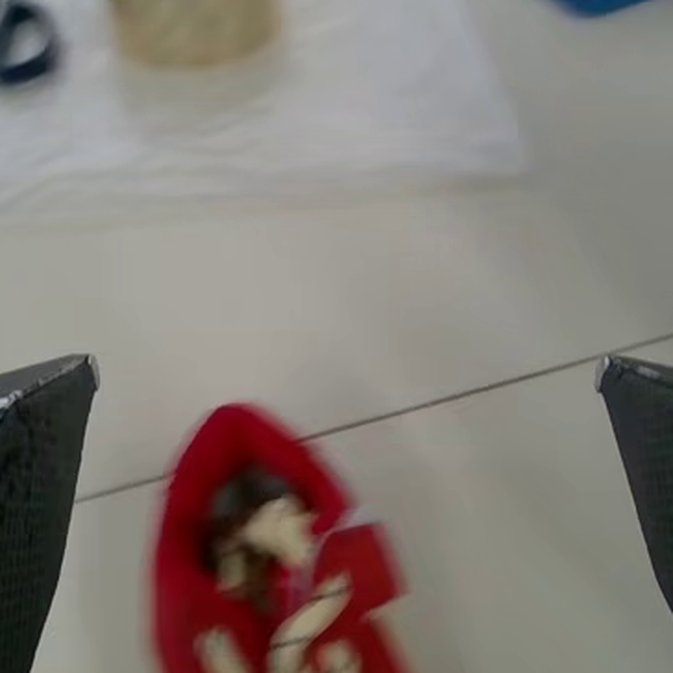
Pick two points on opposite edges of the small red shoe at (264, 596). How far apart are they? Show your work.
Real size ≈ 6.3 cm
Edge pixels: (155, 611), (398, 579)
Size in pixels = √((398 - 155)² + (611 - 579)²) = 245 px
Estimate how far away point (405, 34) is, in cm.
39.4
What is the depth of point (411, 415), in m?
0.249
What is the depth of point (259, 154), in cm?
34.3
